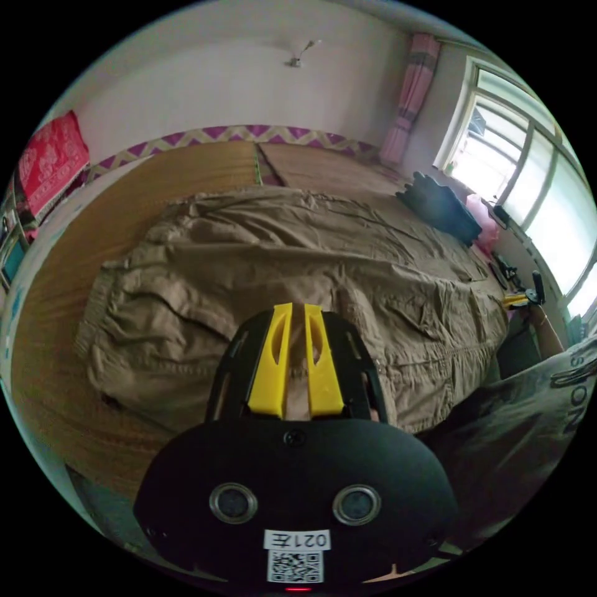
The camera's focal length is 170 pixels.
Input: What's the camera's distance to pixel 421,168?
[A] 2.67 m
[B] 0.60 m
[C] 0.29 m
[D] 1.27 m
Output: [D]
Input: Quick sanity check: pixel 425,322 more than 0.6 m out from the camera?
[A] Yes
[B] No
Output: [B]
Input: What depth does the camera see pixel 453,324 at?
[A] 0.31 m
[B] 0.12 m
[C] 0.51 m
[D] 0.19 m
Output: [A]
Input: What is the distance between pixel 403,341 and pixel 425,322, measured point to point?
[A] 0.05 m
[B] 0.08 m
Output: [B]
